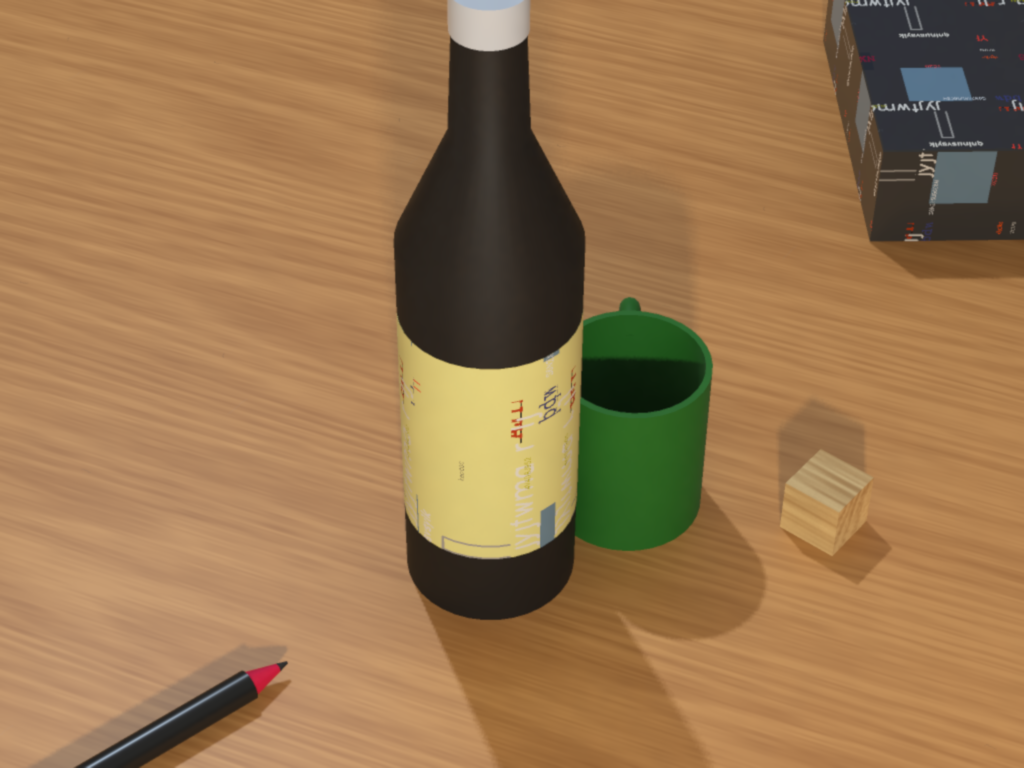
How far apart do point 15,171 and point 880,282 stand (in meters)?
0.47

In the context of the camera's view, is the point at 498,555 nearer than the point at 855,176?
Yes

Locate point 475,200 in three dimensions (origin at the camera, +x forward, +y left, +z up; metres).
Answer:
(0.807, 0.014, 0.069)

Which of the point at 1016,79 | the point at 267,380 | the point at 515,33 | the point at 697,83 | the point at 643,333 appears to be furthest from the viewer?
the point at 697,83

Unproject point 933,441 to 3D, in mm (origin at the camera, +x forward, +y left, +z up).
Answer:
(1030, -203, -28)

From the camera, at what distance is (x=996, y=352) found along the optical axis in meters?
1.08

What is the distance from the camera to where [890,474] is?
101.3 centimetres

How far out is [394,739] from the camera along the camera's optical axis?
0.90m

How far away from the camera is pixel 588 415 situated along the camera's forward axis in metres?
0.93

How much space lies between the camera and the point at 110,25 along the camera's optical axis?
1289mm

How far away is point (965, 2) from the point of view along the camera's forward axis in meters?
1.20

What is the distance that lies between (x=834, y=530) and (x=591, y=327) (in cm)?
14.2

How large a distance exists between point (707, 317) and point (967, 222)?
6.08 inches

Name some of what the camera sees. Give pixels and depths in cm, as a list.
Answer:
- cube (826, 502): 96.0 cm

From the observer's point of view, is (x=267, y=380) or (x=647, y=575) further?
(x=267, y=380)

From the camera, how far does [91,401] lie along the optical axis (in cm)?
104.8

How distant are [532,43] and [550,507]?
44.6cm

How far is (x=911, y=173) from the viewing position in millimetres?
1110
